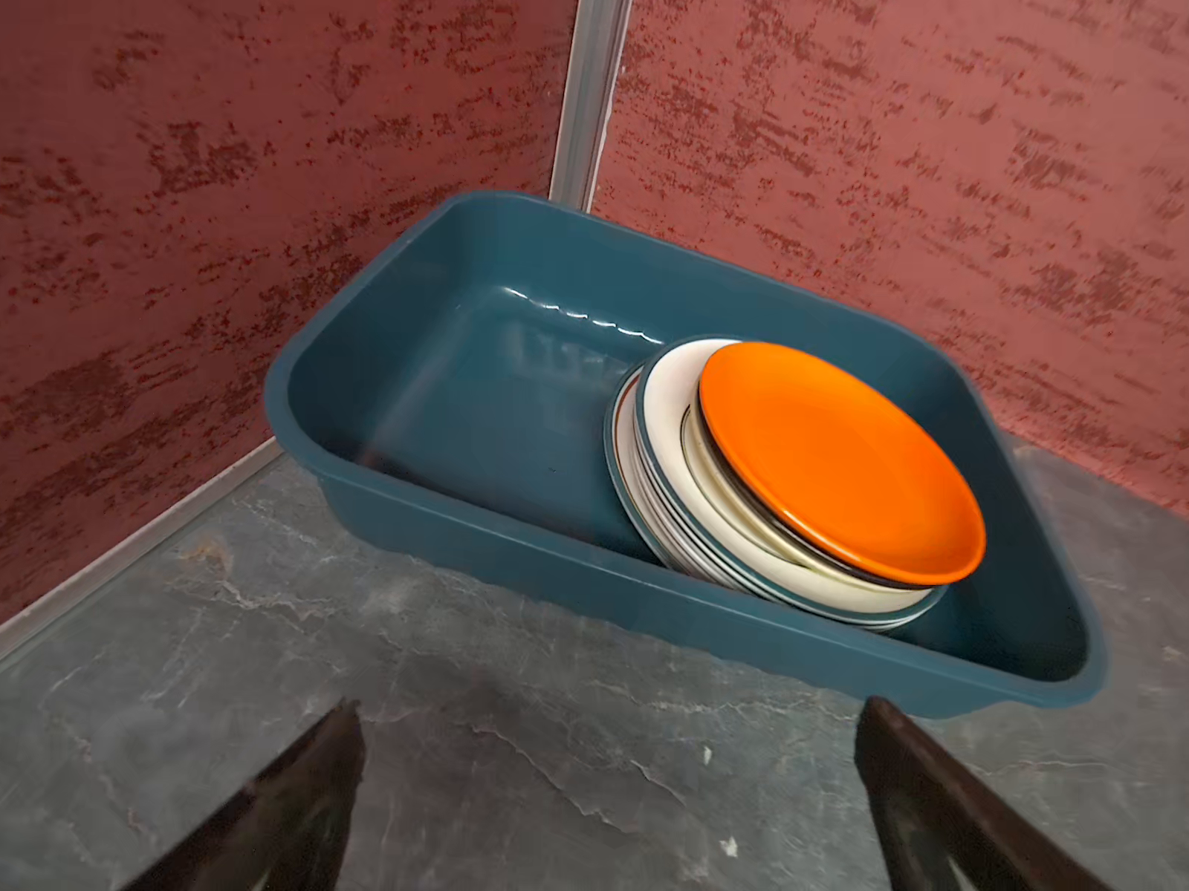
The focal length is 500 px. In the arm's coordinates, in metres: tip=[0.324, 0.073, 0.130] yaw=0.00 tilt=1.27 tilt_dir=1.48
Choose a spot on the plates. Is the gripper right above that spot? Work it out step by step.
Plates: pixel (674, 431)
Going straight down, the gripper lands at: (515, 848)
Offset right in the picture ≈ 0.055 m
Offset up in the picture ≈ 0.153 m
Picture right, in the arm's axes = (cos(yaw), sin(yaw)) = (cos(0.00), sin(0.00)) = (1.000, 0.000)
Picture up, in the arm's axes = (-sin(yaw), cos(yaw)) = (0.000, 1.000)
Move = offset right * picture right + offset up * picture up = 0.055 * (1.000, 0.000) + 0.153 * (0.000, 1.000) = (0.055, 0.153) m
New position = tip + move = (0.324, 0.073) + (0.055, 0.153) = (0.379, 0.226) m
Length of the move = sqrt(0.055^2 + 0.153^2) = 0.163 m
Lined up (within 0.02 m)? 0.163 >= 0.02, so no
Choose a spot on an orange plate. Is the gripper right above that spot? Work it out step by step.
Orange plate: pixel (834, 462)
Going straight down, the gripper lands at: (515, 848)
Offset right in the picture ≈ 0.133 m
Offset up in the picture ≈ 0.140 m
Picture right, in the arm's axes = (cos(yaw), sin(yaw)) = (cos(0.00), sin(0.00)) = (1.000, 0.000)
Picture up, in the arm's axes = (-sin(yaw), cos(yaw)) = (0.000, 1.000)
Move = offset right * picture right + offset up * picture up = 0.133 * (1.000, 0.000) + 0.140 * (0.000, 1.000) = (0.133, 0.140) m
New position = tip + move = (0.324, 0.073) + (0.133, 0.140) = (0.457, 0.213) m
Length of the move = sqrt(0.133^2 + 0.140^2) = 0.193 m
Lined up (within 0.02 m)? 0.193 >= 0.02, so no
